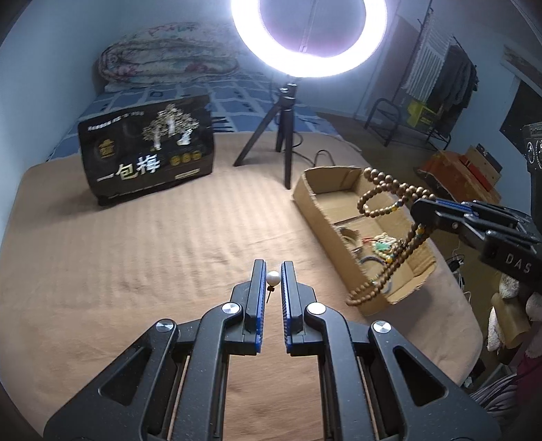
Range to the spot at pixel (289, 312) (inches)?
3.2
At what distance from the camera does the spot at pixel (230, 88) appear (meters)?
0.834
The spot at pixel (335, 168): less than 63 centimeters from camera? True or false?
True
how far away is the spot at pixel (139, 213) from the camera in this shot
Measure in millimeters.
303
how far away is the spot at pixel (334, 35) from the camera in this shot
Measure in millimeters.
242
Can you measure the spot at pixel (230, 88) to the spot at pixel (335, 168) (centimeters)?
73.8
